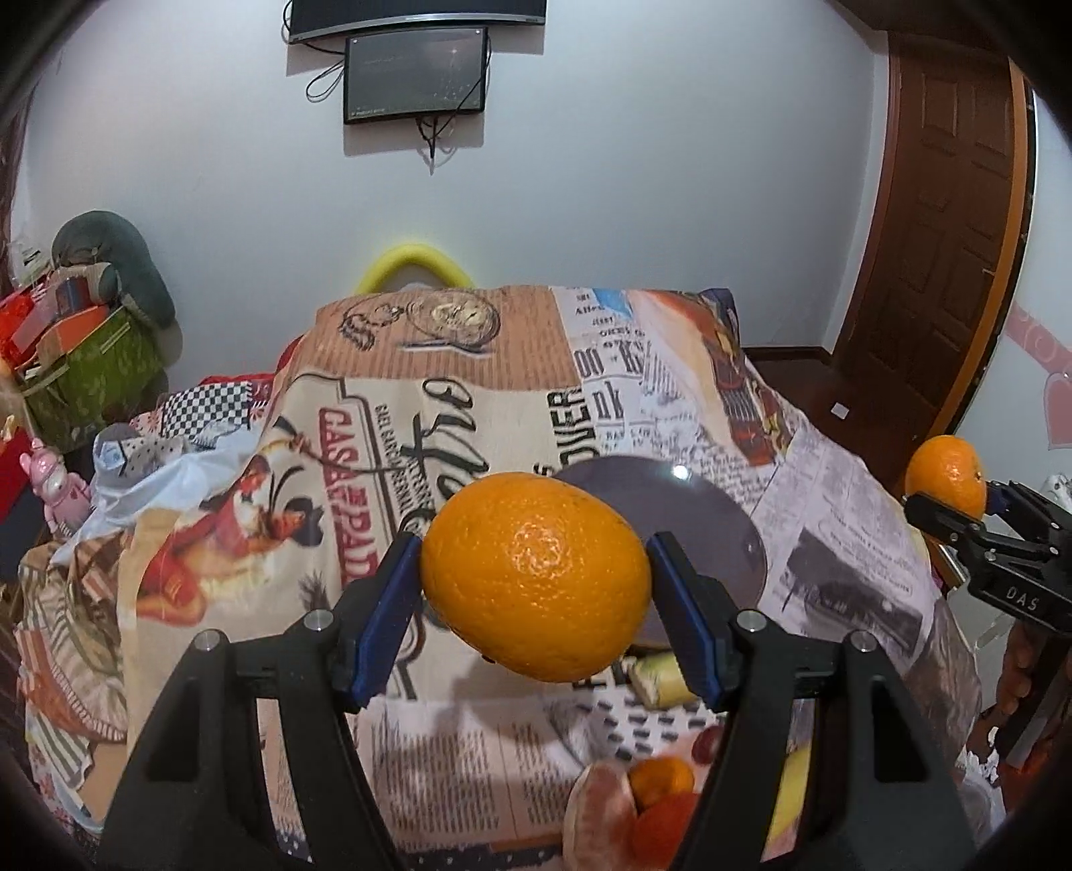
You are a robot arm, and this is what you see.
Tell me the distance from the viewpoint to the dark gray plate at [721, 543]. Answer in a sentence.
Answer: The picture puts the dark gray plate at [721, 543] at a depth of 31 centimetres.
